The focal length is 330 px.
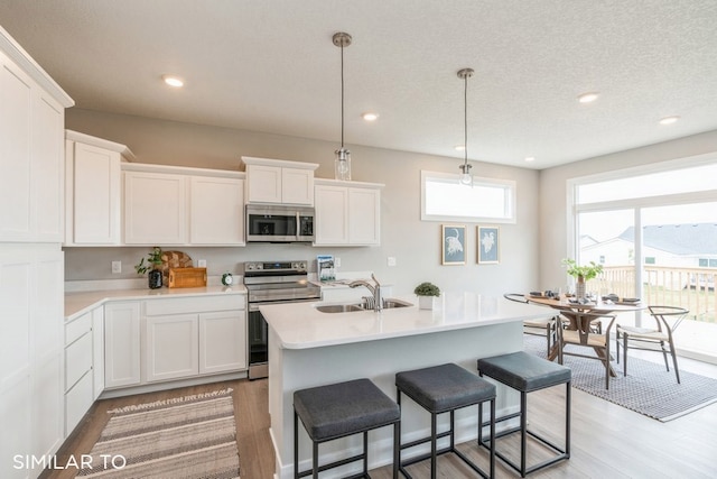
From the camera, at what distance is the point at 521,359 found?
2258 mm

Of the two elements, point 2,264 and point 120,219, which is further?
point 120,219

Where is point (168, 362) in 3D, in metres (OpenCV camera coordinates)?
(-1.77, 1.15, 3.11)

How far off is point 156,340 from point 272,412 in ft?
4.83

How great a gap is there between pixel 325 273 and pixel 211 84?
2.37 m

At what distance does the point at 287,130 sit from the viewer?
4.03 metres

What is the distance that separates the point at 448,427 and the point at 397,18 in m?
2.69

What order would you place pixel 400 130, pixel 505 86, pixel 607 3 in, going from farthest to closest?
pixel 400 130 > pixel 505 86 > pixel 607 3

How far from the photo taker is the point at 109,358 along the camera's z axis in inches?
115

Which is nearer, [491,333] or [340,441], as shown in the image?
[340,441]

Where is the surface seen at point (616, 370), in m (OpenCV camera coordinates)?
(2.84, 1.44, 3.68)

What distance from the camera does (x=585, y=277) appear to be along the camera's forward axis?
392cm

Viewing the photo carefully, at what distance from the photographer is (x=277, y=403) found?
2.12 meters

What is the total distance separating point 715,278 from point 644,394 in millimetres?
2100

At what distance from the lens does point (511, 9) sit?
195 cm

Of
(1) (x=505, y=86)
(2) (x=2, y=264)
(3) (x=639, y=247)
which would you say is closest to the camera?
(2) (x=2, y=264)

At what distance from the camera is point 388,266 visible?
4.79 m

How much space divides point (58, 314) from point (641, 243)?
21.2 ft

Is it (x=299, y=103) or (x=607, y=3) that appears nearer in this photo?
(x=607, y=3)

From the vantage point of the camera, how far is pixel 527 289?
5941mm

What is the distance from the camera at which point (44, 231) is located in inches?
76.0

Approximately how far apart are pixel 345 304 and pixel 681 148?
15.6ft

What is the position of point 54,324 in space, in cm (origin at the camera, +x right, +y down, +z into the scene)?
(-187, 52, 205)
